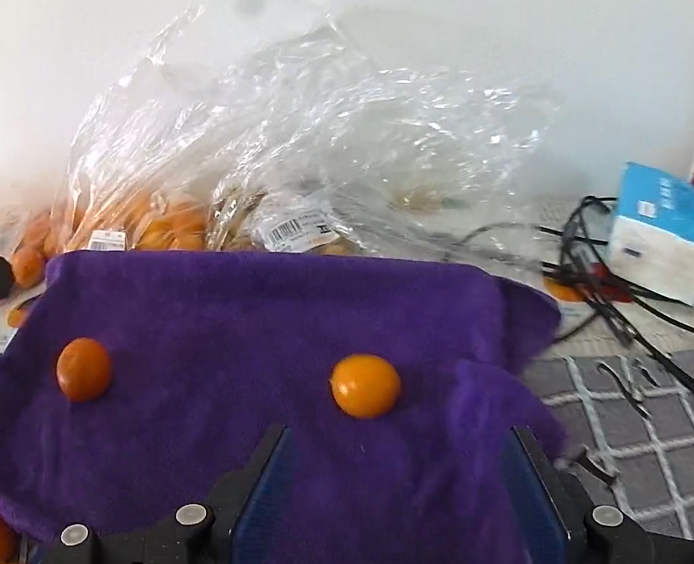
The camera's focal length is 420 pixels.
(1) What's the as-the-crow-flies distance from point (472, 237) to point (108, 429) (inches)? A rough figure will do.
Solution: Point (472, 237) and point (108, 429) are 12 in apart.
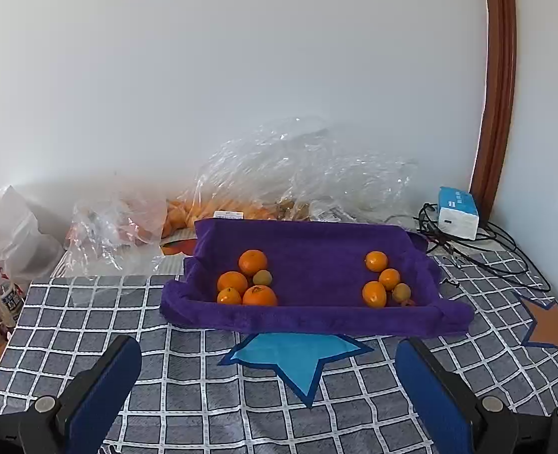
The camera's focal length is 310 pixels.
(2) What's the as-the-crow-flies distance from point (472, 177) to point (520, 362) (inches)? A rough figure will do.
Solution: Point (472, 177) and point (520, 362) are 22 in apart.
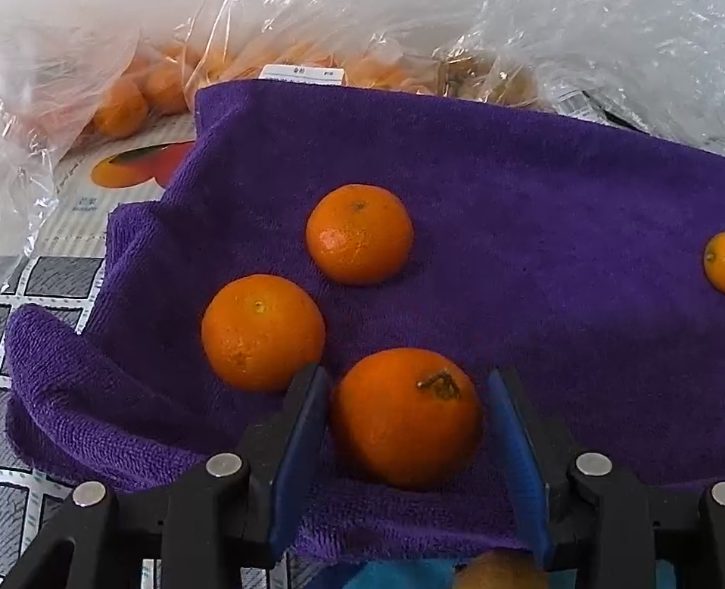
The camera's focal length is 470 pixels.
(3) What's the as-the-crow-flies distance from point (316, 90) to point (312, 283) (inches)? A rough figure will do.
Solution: Point (316, 90) and point (312, 283) are 5 in apart.
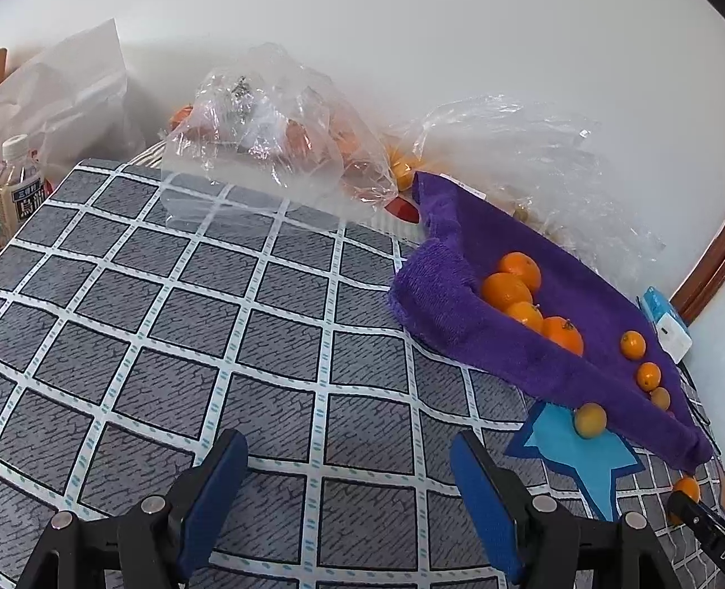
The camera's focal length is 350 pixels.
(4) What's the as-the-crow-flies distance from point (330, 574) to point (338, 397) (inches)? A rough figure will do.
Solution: Point (330, 574) and point (338, 397) are 3 in apart.
